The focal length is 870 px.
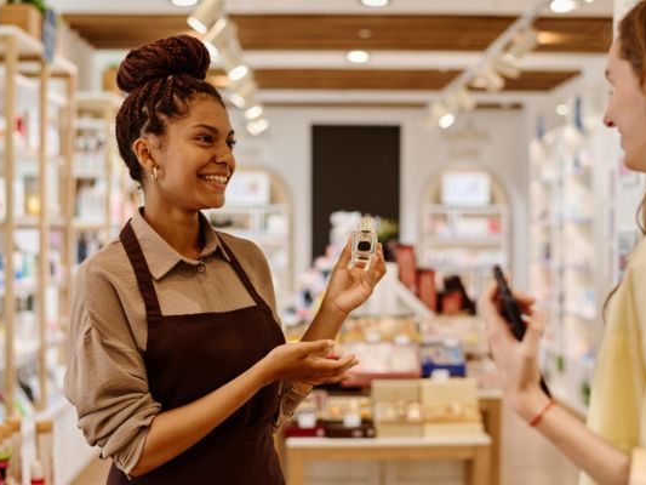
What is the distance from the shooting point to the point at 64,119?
5990 millimetres

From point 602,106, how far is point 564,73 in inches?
44.3

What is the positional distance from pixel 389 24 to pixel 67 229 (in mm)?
3018

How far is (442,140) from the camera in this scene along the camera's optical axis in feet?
39.9

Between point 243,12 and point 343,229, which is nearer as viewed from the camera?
point 243,12

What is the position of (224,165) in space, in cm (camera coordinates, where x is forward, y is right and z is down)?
(174, -19, -15)

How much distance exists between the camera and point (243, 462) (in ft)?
5.60

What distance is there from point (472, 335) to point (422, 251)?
702 centimetres

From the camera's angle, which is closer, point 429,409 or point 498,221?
point 429,409

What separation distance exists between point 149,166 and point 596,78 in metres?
7.55

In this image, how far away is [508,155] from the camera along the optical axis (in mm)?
12171

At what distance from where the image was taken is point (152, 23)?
7050 millimetres

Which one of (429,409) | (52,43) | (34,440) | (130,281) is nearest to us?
(130,281)

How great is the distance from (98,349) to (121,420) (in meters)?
0.13

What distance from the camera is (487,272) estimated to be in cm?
1196

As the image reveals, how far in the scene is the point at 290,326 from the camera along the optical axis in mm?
5105

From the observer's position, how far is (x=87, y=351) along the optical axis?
1.57 meters

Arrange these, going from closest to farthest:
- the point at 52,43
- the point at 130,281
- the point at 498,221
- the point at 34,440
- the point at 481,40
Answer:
the point at 130,281, the point at 34,440, the point at 52,43, the point at 481,40, the point at 498,221

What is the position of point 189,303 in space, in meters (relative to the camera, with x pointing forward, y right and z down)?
(1.69, -0.26, 0.12)

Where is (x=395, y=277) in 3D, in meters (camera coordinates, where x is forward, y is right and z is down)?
(5.41, 0.45, 0.21)

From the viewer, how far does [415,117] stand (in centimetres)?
1211

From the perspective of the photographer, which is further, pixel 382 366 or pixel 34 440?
pixel 382 366

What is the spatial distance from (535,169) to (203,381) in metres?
9.52
